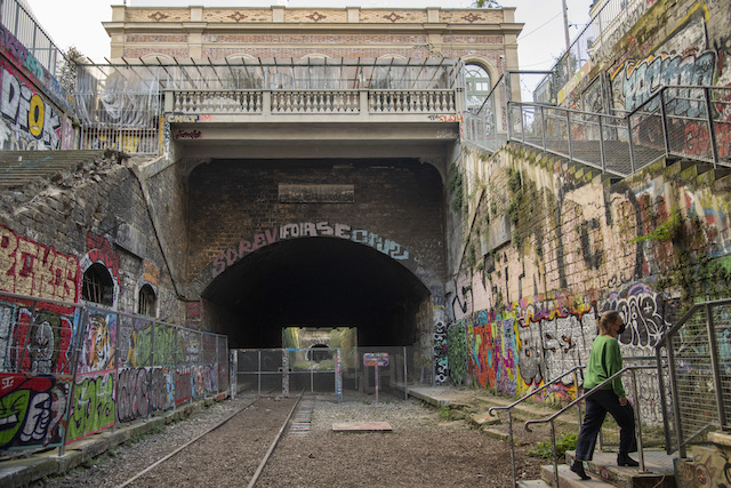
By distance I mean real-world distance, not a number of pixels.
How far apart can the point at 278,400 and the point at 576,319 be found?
35.3 ft

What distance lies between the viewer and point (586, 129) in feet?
34.0

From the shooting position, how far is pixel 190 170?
61.7ft

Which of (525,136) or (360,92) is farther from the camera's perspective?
(360,92)

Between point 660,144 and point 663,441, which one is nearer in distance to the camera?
point 663,441

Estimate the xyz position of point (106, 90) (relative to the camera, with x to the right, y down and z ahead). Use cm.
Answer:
(-809, -479, 1773)

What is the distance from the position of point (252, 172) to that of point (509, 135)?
999cm

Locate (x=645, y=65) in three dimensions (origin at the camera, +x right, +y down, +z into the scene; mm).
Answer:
(6509, -4136, 13164)

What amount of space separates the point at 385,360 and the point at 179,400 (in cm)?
610

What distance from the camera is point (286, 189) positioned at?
65.2ft

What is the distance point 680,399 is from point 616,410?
1.85ft

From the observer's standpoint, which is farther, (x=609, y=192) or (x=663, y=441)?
(x=609, y=192)

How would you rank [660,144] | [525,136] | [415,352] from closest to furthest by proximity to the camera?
1. [660,144]
2. [525,136]
3. [415,352]

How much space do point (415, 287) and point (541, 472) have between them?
50.4 ft

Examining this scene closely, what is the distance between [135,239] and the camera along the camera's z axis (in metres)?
14.5

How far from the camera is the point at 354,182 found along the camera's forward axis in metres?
20.1

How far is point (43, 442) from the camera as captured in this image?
650 cm

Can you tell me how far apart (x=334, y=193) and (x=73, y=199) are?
10067 mm

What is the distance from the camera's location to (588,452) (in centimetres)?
509

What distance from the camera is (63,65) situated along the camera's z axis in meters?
16.8

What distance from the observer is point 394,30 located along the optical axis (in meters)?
26.6

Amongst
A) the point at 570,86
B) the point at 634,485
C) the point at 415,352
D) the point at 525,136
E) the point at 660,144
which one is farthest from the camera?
the point at 415,352

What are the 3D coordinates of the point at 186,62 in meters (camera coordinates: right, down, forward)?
(-7.43, -7.55, 23.56)
